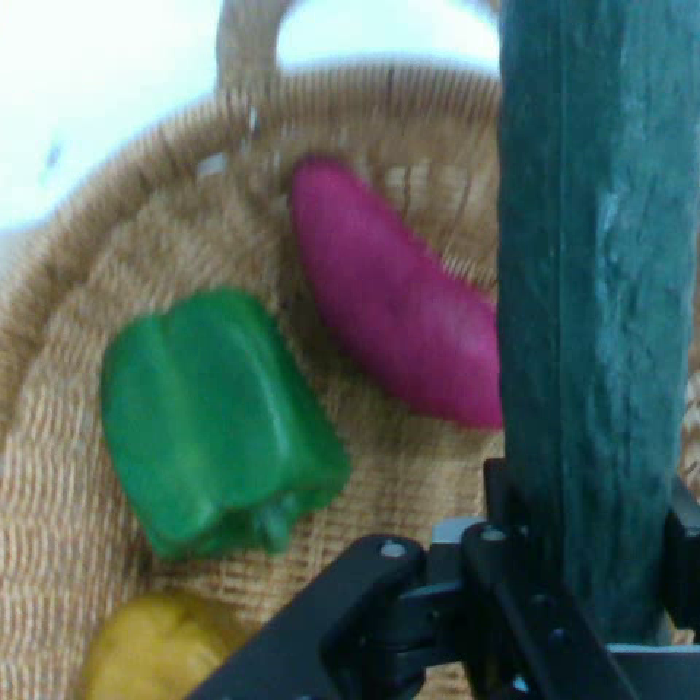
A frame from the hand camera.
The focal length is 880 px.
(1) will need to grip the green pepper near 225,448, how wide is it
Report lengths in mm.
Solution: ~63 millimeters
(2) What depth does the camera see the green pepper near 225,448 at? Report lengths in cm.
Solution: ~26.5 centimeters
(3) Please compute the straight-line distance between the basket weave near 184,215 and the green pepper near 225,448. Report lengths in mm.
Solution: ~89 millimeters
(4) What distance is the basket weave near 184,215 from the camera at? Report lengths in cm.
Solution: ~30.5 centimeters
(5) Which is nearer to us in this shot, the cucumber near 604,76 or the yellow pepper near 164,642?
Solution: the cucumber
